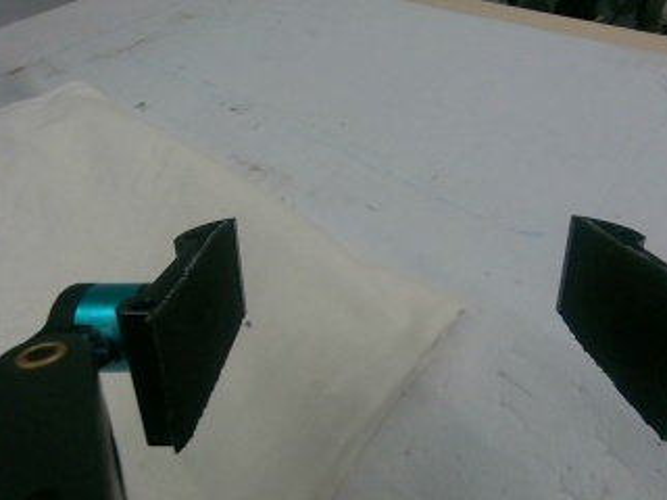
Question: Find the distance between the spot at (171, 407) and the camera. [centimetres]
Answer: About 7.6 cm

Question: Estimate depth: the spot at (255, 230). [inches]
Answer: About 8.6 in

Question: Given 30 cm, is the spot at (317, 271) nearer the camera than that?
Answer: Yep

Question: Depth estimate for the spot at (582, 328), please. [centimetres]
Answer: About 9.8 cm

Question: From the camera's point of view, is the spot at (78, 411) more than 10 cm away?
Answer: Nope

